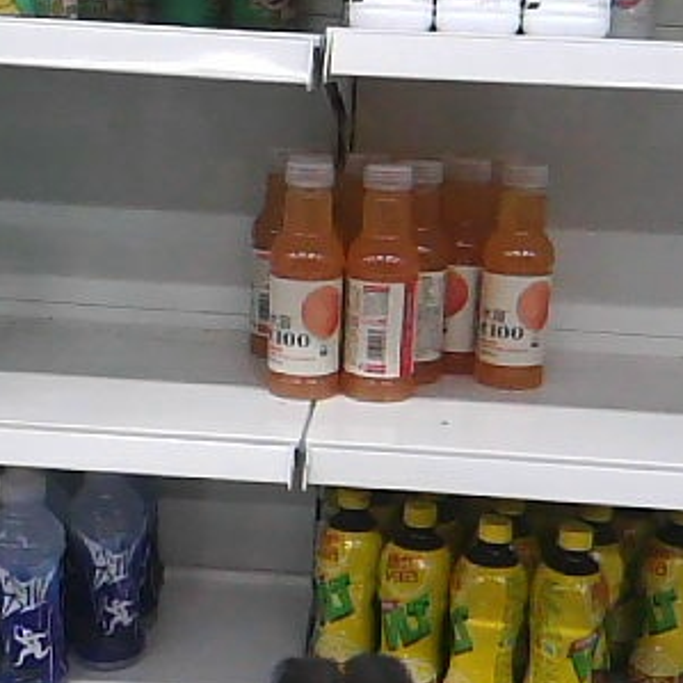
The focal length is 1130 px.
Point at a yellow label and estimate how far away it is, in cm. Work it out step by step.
Pixel: (348, 556)
Edges: (316, 594), (376, 597)
Size in pixels = √((376 - 316)² + (597 - 594)²) = 60 px
Physical size ≈ 5.6 cm
Depth = focal length × physical size / size in pixels = 1130 × 5.6 / 60 = 105.5 cm
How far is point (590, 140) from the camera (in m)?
1.115
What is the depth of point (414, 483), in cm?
86.8
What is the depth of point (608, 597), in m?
0.990
